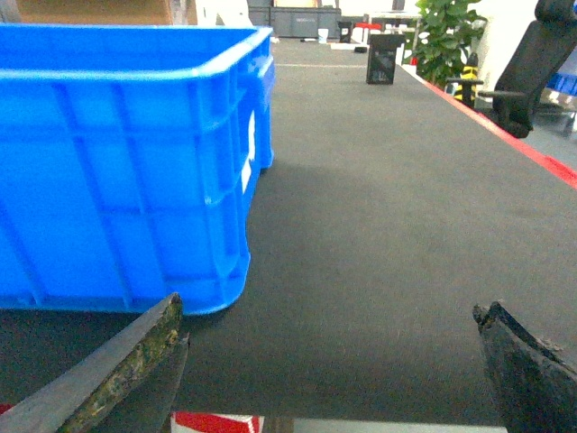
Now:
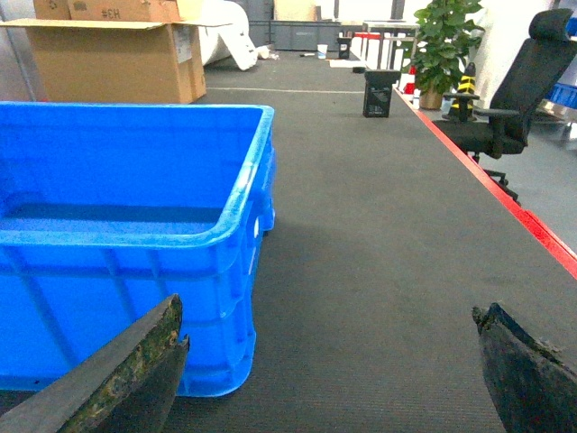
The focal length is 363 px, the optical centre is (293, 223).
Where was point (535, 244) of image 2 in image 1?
[560, 183]
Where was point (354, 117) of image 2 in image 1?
[357, 84]
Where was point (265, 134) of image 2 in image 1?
[261, 37]
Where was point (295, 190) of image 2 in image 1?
[295, 139]
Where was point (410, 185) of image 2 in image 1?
[419, 136]
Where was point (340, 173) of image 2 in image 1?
[343, 127]
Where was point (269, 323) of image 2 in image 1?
[265, 248]
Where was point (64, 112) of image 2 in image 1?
[38, 33]
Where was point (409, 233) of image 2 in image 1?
[421, 173]
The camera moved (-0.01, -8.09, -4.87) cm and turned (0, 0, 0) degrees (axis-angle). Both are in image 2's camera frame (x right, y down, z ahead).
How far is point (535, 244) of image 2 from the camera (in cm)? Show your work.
Same point in image 1: (560, 183)
Lens distortion: small
Without the rotation = (560, 183) rotated by (0, 0, 0) degrees = (560, 183)
Parallax in y = 183 - 244 = -61 px
Pixels from centre = 183 - 223 = -40 px
Depth = (focal length × move down - pixels from centre × move ahead) / parallax = (363 × (-8.09) - (-40) × (-4.87)) / (-61) = (-2936.67 - 194.8) / (-61) = -3131.47 / (-61) = 51.3 cm
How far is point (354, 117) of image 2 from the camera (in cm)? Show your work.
Same point in image 1: (357, 84)
Lens distortion: small
Without the rotation = (357, 84) rotated by (0, 0, 0) degrees = (357, 84)
Parallax in y = 84 - 117 = -33 px
Pixels from centre = 84 - 223 = -139 px
Depth = (focal length × move down - pixels from centre × move ahead) / parallax = (363 × (-8.09) - (-139) × (-4.87)) / (-33) = (-2936.67 - 676.93) / (-33) = -3613.6 / (-33) = 109.5 cm
